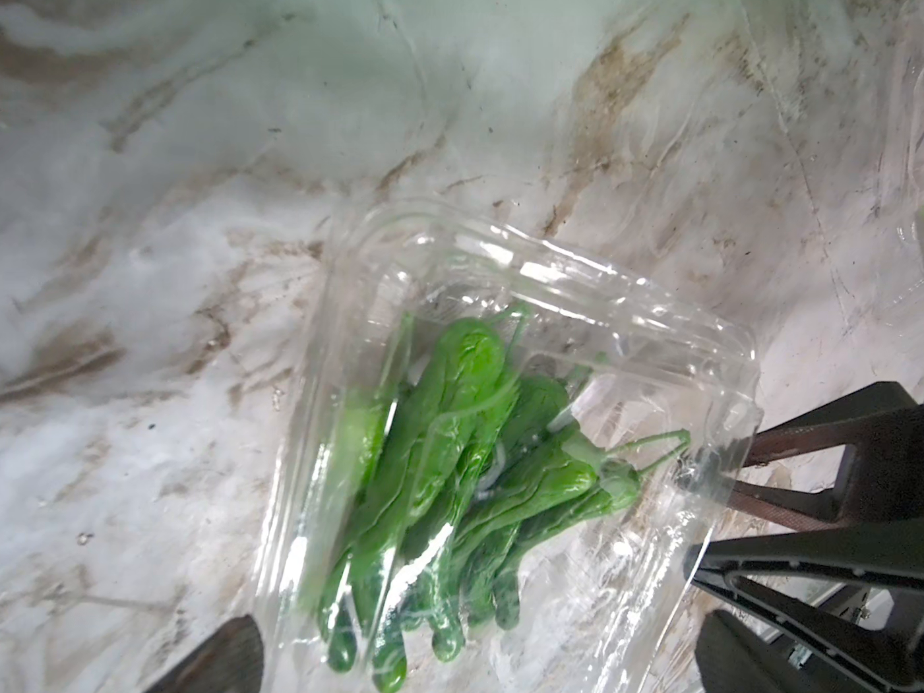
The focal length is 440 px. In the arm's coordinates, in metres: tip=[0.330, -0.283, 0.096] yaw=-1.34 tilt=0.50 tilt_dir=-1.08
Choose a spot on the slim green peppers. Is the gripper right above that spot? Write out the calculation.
Slim green peppers: at (446, 452)
Going straight down, the gripper lands at: (414, 515)
Error right in the image ≈ 0.011 m
Error up in the image ≈ 0.016 m
Image right, in the arm's axes = (cos(yaw), sin(yaw)) = (cos(-1.34), sin(-1.34)) = (0.229, -0.973)
Image up, in the arm's axes = (-sin(yaw), cos(yaw)) = (0.973, 0.229)
Move = error right × image right + error up × image up = 0.011 × (0.229, -0.973) + 0.016 × (0.973, 0.229) = (0.018, -0.007) m
Goal = tip + move = (0.330, -0.283) + (0.018, -0.007) = (0.348, -0.290) m
Distance to move = √(0.018² + (-0.007)²) = 0.019 m
Lined up (within 0.02 m)? 0.019 < 0.02, so yes
